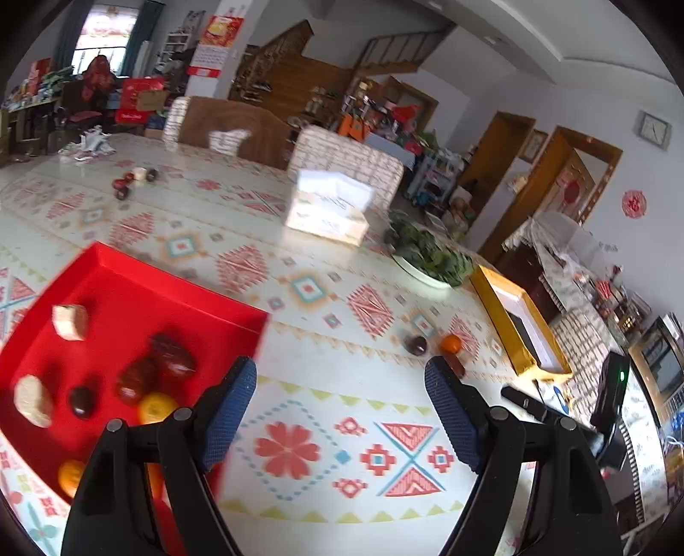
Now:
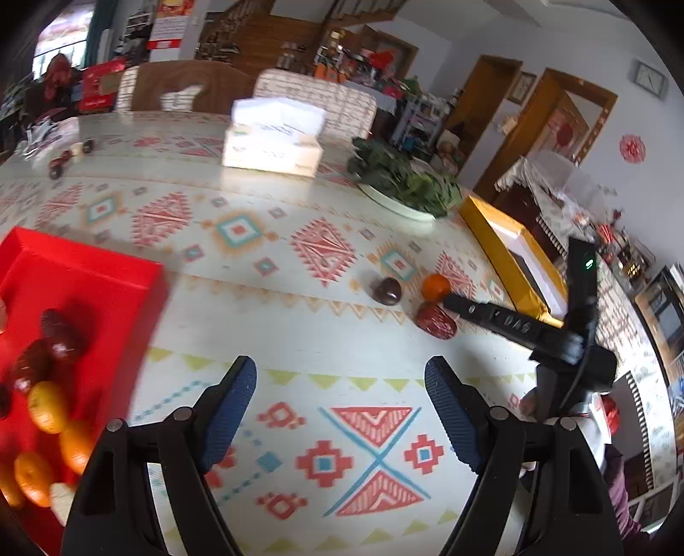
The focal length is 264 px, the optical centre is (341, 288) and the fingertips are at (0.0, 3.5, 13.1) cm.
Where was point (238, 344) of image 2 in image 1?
[319, 376]
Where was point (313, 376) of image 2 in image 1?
[369, 401]
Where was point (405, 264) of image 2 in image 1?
[427, 325]
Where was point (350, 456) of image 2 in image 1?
[394, 455]
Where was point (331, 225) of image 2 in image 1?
[374, 290]
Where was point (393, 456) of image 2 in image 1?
[421, 458]
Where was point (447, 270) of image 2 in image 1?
[458, 331]
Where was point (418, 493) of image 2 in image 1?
[437, 486]
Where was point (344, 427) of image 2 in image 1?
[390, 436]
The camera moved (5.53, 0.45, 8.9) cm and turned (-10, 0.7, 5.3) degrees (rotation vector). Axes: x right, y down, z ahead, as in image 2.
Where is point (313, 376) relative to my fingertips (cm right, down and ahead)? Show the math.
Same point in image 1: (369, 401)
Lens distortion: too large to triangulate
Depth: about 18.3 cm
Right of the camera: about -2.0 cm
Down from the camera: about 6.4 cm
Offset = (right, down, depth) - fingertips = (-2.0, 6.4, 18.3) - (0.0, 3.5, 13.1) = (-2.0, 2.9, 5.2) cm
Between the fingers? no
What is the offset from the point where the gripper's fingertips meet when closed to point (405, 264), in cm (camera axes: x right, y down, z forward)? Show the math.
Same point in image 1: (427, 325)
Lens distortion: too large to triangulate
Depth: about 31.4 cm
Right of the camera: about 7.8 cm
Down from the camera: about -3.0 cm
Offset = (right, down, depth) - fingertips = (7.8, -3.0, 31.4) - (0.0, 3.5, 13.1) = (7.8, -6.5, 18.3) cm
Between the fingers? no
